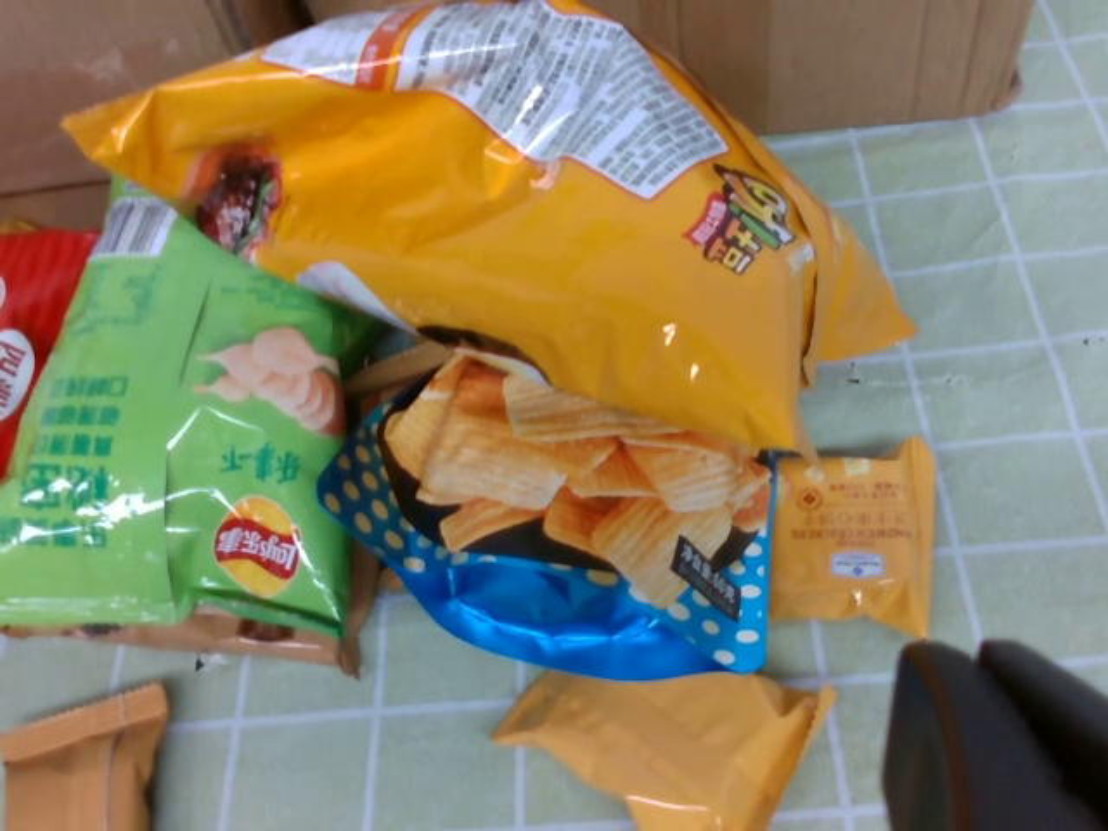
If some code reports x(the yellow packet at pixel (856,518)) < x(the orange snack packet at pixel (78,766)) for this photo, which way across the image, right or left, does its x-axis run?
Left
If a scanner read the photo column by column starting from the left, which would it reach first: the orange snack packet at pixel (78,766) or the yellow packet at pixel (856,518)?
The orange snack packet
